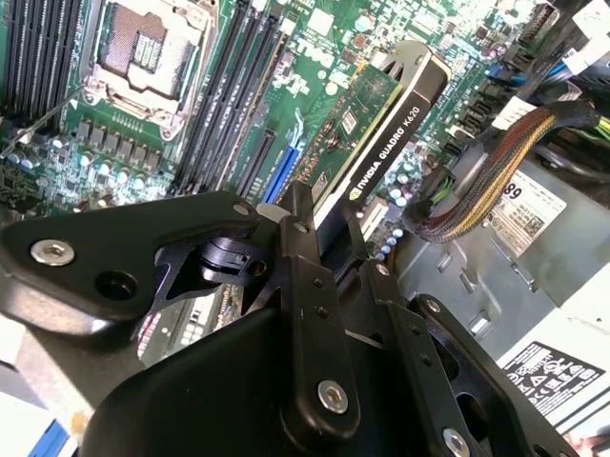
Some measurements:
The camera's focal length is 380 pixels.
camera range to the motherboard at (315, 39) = 24.7 centimeters.
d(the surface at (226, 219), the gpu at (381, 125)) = 6.4 centimeters.
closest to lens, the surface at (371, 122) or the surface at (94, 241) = The surface at (94, 241).
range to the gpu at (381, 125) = 12.9 centimeters.
